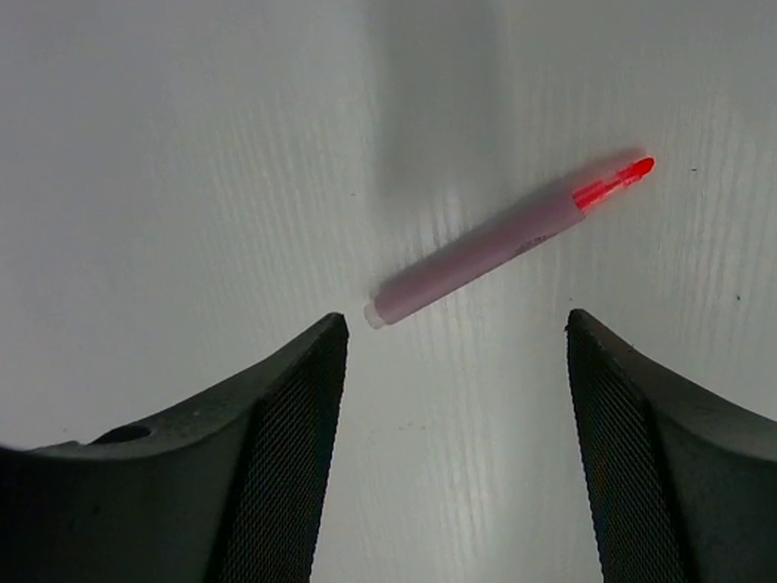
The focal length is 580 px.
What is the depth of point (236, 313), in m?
0.217
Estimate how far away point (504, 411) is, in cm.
22.4
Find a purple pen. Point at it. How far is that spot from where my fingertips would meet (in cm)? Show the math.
Where the fingertips would meet: pixel (452, 324), depth ~ 14.9 cm
Purple pen: pixel (448, 270), depth ~ 19.8 cm
Forward = object depth - fingertip depth = 19.8 - 14.9 = 4.9 cm
Right of the fingertips ~ -0.2 cm
Down from the fingertips ~ -1.2 cm
Straight-line distance = sqrt(forward**2 + right**2 + down**2) = sqrt(4.9**2 + (-0.2)**2 + (-1.2)**2) = 5.0 cm
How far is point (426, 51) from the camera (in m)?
0.172
